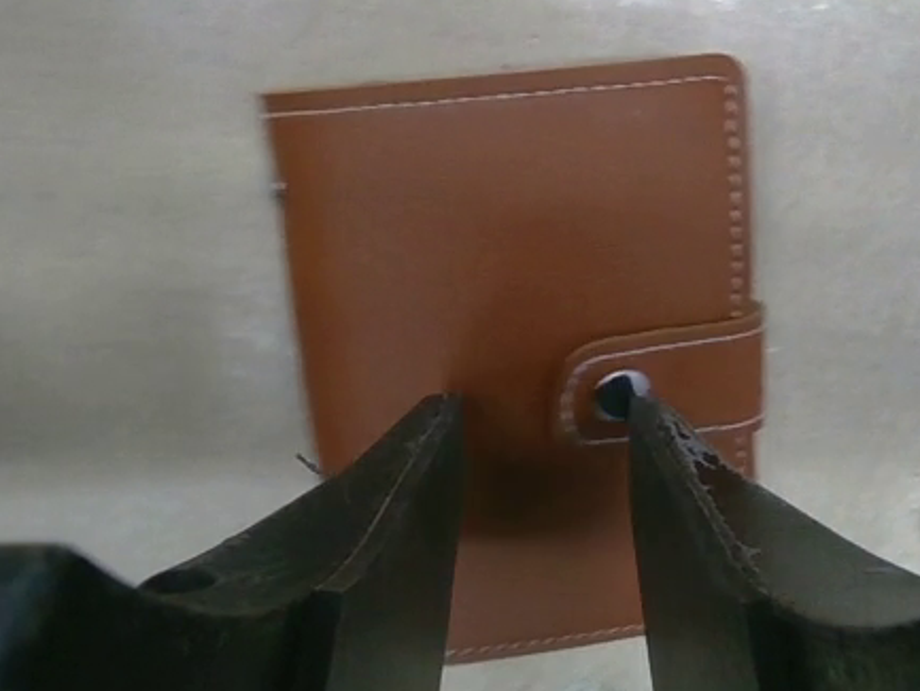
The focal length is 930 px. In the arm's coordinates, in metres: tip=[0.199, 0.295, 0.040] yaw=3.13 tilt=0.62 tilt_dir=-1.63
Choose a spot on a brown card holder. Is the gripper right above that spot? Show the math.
Brown card holder: pixel (517, 232)
Going straight down, the gripper lands at: (541, 379)
Gap right in the image: about -0.004 m
Gap up in the image: about 0.028 m
Image right, in the arm's axes = (cos(yaw), sin(yaw)) = (cos(3.13), sin(3.13)) = (-1.000, 0.012)
Image up, in the arm's axes = (-sin(yaw), cos(yaw)) = (-0.012, -1.000)
Move = gap right * image right + gap up * image up = -0.004 * (-1.000, 0.012) + 0.028 * (-0.012, -1.000) = (0.004, -0.028) m
Goal = tip + move = (0.199, 0.295) + (0.004, -0.028) = (0.203, 0.267) m
Length of the move = sqrt(0.004^2 + (-0.028)^2) = 0.028 m
Lined up (within 0.02 m)? 0.028 >= 0.02, so no
